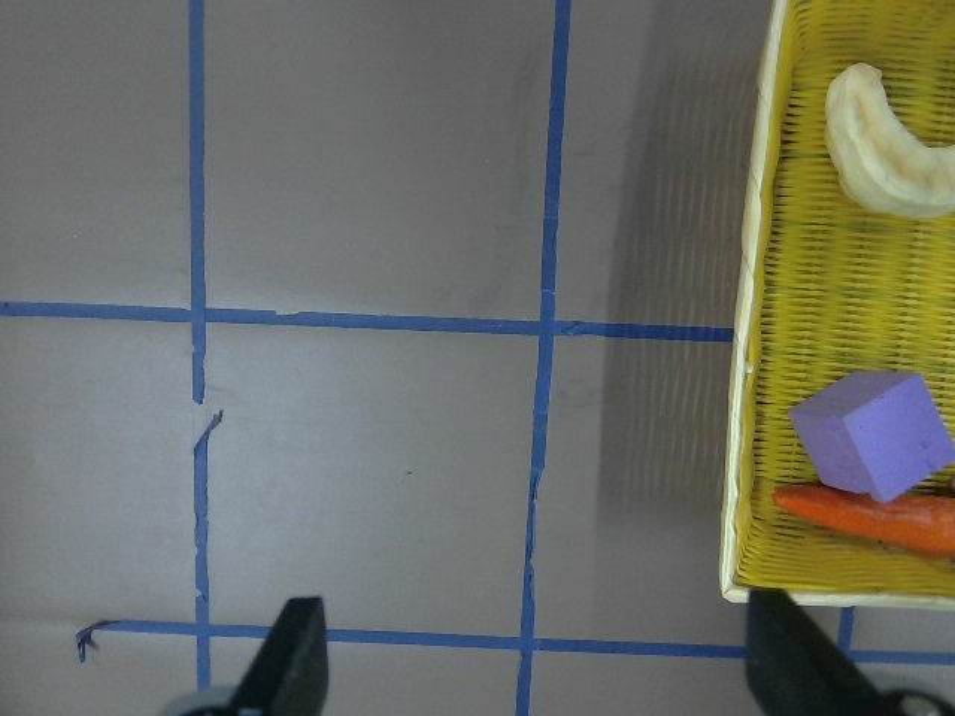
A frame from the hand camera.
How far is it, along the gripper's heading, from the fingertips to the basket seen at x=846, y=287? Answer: 32.2 centimeters
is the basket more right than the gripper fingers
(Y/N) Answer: Y
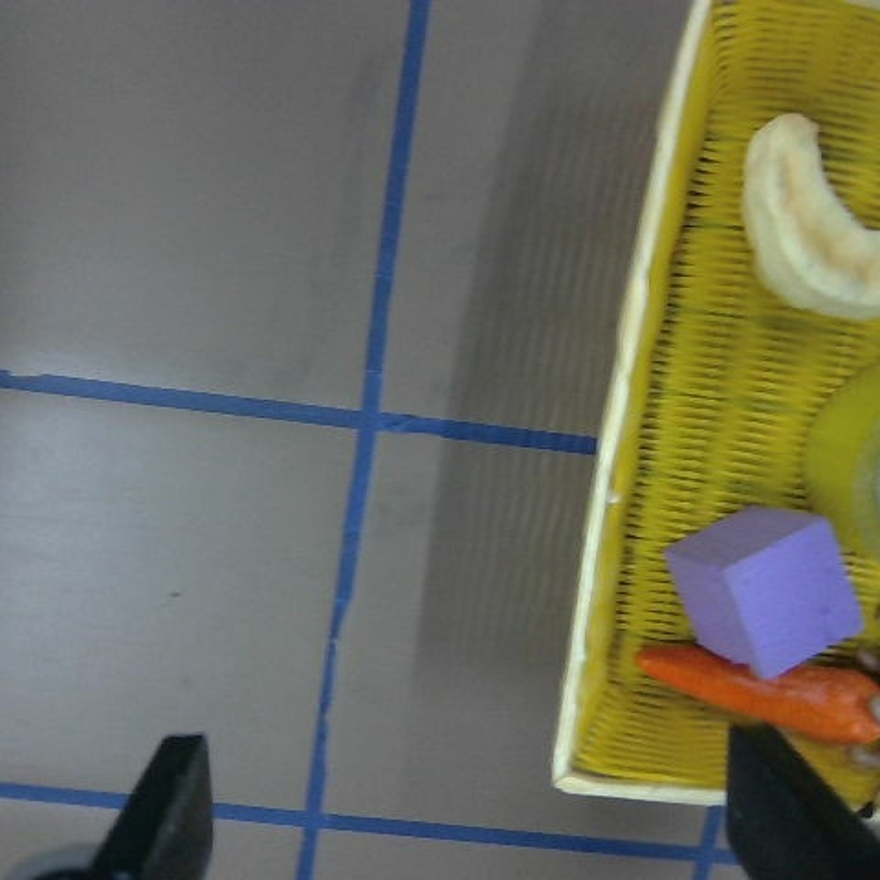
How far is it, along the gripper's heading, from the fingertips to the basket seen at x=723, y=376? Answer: 30.2 centimeters
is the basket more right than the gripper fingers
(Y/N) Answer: Y
